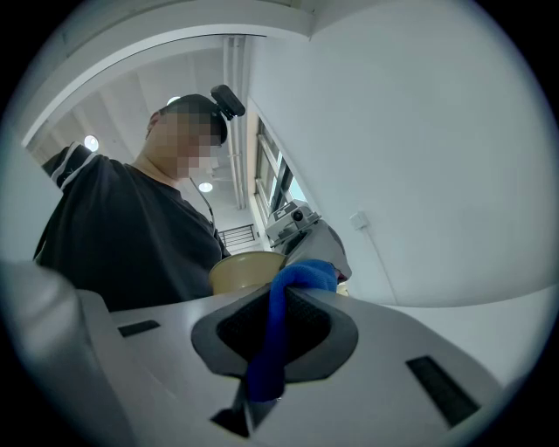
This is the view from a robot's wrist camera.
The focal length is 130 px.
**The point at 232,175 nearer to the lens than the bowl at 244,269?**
nope

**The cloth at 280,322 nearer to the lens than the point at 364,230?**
yep

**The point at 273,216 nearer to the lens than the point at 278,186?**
yep

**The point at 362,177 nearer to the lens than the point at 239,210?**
yep

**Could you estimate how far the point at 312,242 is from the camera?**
14.1cm

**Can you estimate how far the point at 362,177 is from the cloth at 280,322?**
74.7cm

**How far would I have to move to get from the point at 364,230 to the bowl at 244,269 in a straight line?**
76.2cm

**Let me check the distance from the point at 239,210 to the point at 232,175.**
147.6cm

